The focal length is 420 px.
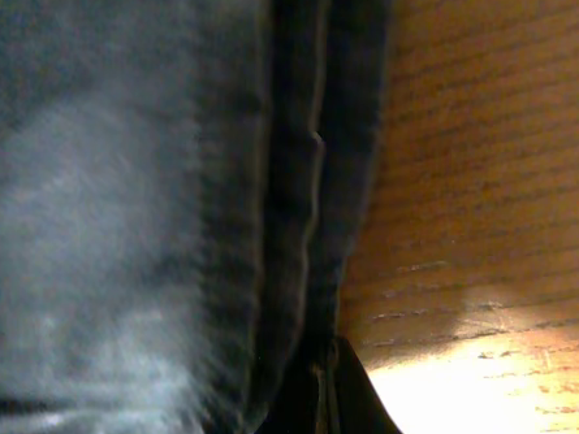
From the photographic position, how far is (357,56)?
0.074 meters

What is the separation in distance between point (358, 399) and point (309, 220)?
35 millimetres

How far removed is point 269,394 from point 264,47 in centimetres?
7.7

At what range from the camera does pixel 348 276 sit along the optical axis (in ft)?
0.289

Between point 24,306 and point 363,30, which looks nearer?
point 363,30

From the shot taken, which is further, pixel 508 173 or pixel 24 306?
pixel 24 306

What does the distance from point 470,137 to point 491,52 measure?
15 millimetres

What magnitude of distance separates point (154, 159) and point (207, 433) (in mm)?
71

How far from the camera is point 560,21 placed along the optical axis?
65 mm

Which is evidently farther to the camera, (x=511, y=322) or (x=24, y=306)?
(x=24, y=306)

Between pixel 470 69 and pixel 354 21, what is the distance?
2.2 cm

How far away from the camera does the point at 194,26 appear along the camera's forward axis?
7.7cm

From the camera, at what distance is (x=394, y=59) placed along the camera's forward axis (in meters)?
0.073

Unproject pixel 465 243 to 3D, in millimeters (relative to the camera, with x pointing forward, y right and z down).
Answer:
(80, 34, 5)

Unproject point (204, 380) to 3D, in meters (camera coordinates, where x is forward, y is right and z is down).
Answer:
(0.104, -0.020, 0.040)

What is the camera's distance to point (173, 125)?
0.280 ft

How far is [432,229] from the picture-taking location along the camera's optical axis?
0.265ft

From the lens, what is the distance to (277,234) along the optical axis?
89mm

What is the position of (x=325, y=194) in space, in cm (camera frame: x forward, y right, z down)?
(8.3, 0.7, -0.4)

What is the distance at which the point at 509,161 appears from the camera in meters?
0.073

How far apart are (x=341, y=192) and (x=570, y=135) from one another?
0.137 feet
